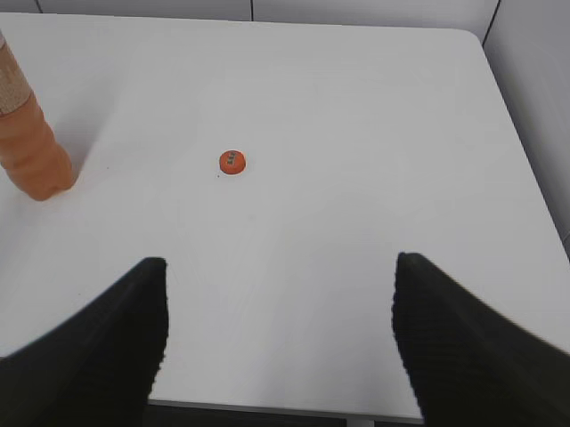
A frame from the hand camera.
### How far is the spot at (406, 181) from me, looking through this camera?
50.5cm

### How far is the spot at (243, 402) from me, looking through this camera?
35.1cm

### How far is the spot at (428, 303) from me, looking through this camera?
9.6cm

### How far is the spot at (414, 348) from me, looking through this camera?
10.6cm

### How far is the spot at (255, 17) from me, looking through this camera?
75.9cm

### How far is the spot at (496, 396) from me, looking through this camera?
6.8cm

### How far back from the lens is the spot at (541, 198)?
49.3cm

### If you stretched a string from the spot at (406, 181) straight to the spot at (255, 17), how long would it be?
43.3cm

